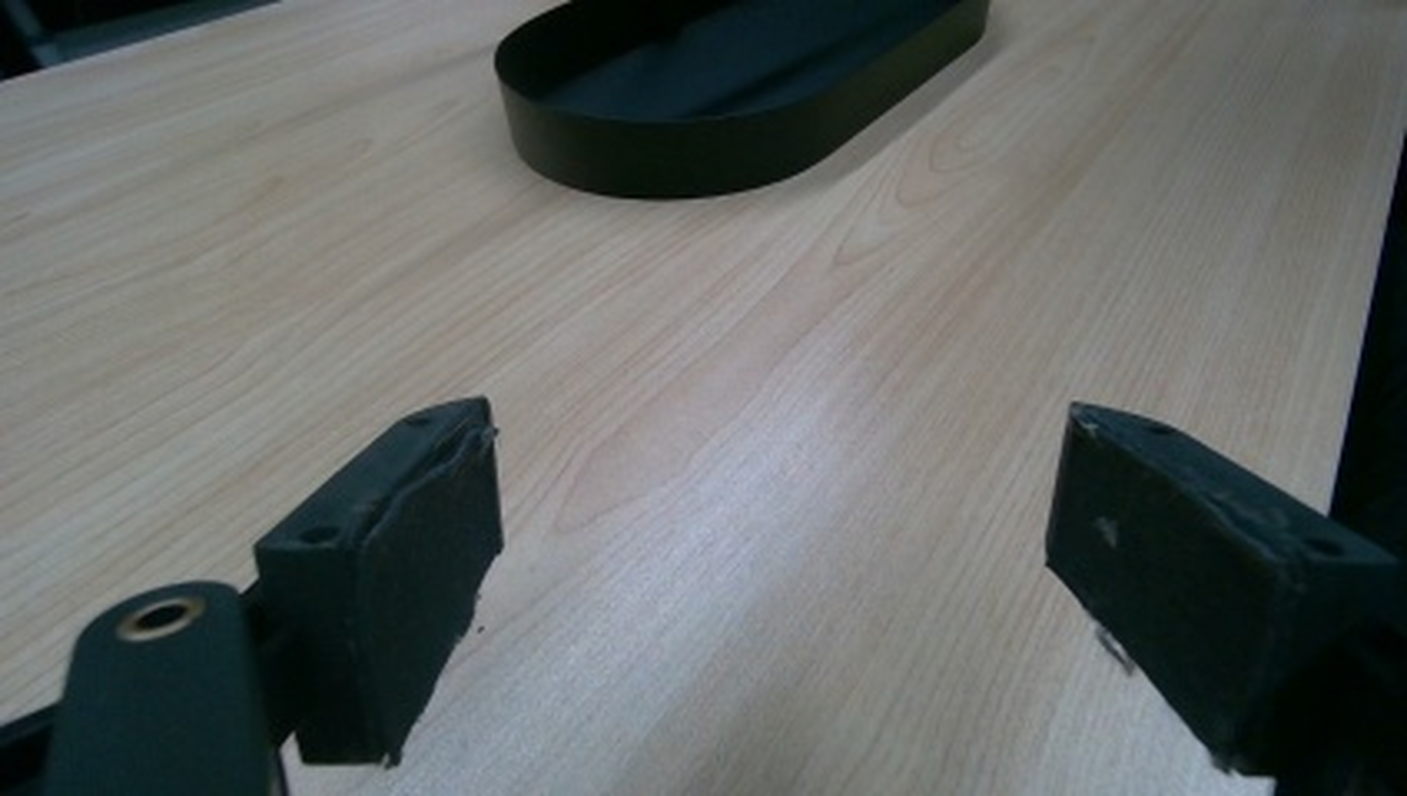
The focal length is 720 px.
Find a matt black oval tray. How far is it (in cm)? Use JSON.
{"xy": [675, 101], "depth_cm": 33.2}
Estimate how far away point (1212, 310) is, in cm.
21.2
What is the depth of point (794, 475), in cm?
17.5
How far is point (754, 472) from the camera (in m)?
0.176
